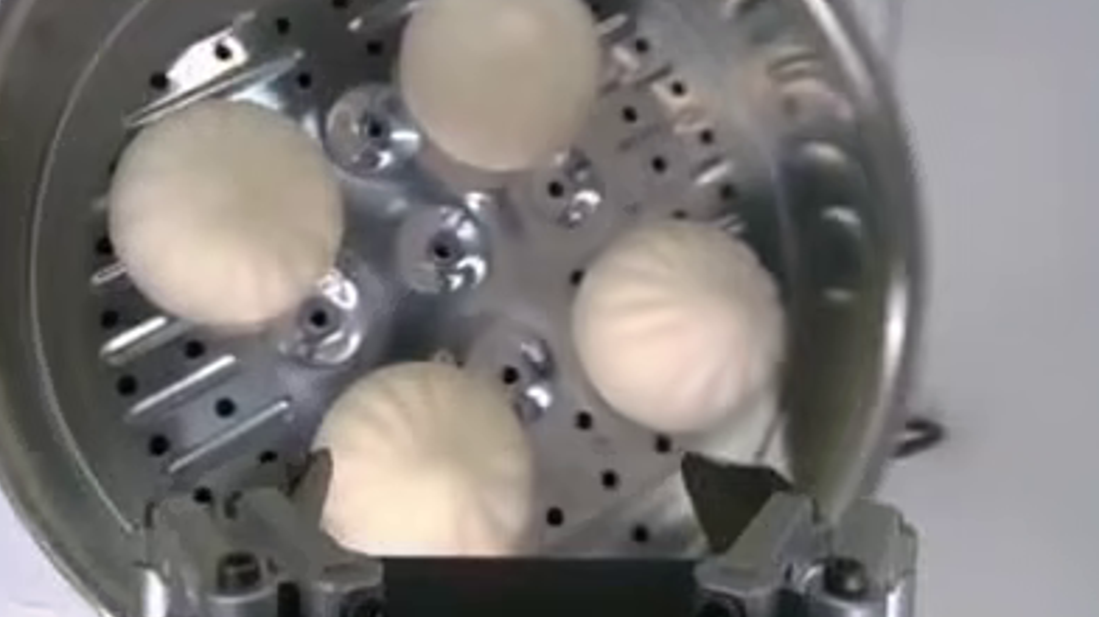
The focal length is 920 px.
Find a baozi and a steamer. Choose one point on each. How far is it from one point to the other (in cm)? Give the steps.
Baozi: pixel (506, 57), depth: about 31.3 cm
Steamer: pixel (9, 155), depth: about 27.4 cm
Difference in the image plane: about 15.5 cm
Depth difference = 31.3 - 27.4 = 3.9 cm
Distance = sqrt(difference in the image plane^2 + depth difference^2) = sqrt(15.5^2 + 3.9^2) = 16.0 cm
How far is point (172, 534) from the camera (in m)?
0.165
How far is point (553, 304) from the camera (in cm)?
34.4
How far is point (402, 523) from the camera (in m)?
0.286
